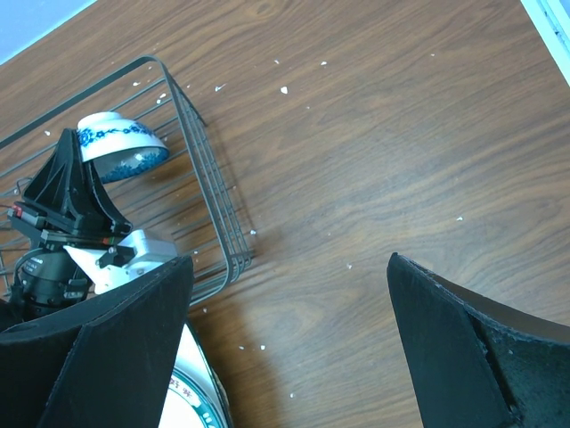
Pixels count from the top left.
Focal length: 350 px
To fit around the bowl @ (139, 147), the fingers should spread 3.0 inches.
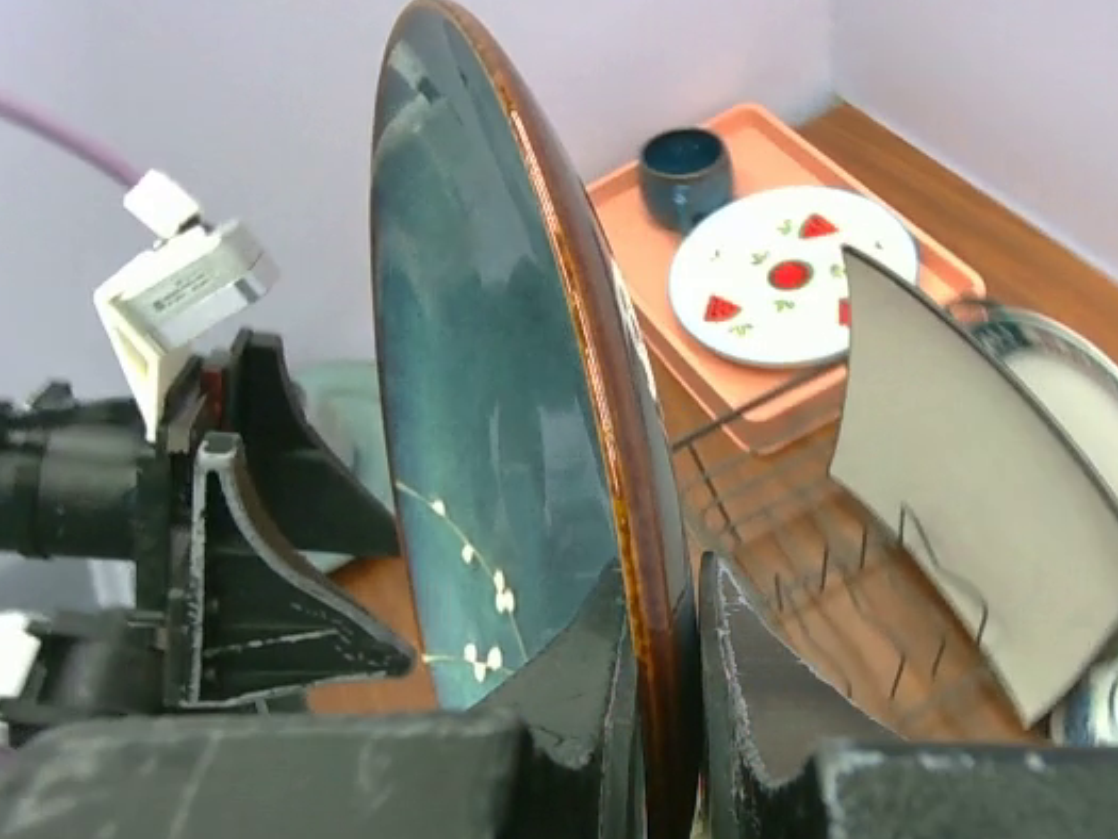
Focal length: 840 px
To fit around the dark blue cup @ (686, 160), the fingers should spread 3.1 inches.
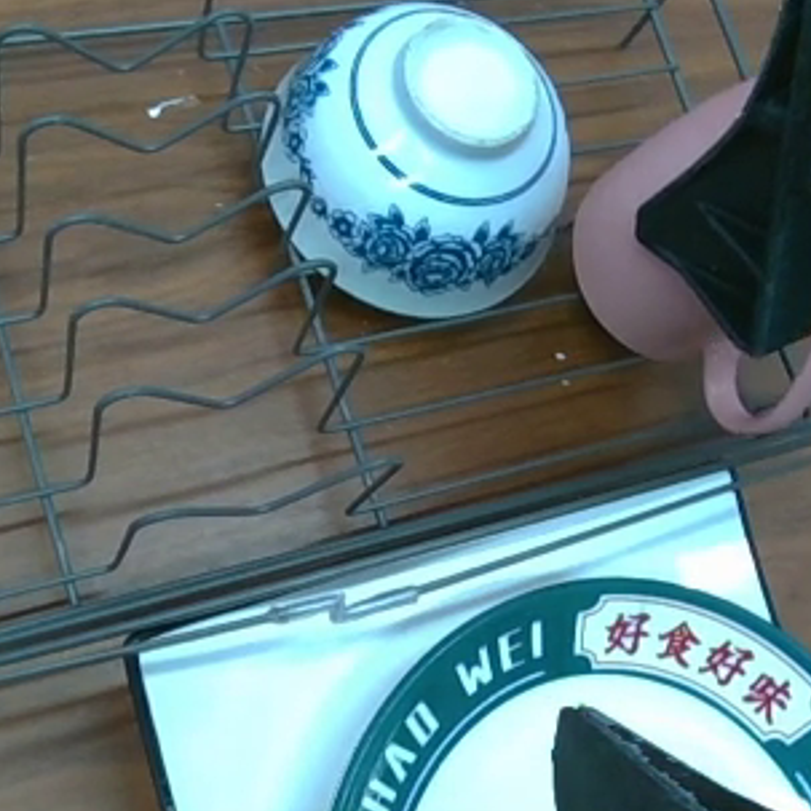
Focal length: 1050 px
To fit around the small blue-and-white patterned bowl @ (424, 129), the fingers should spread 4.2 inches.
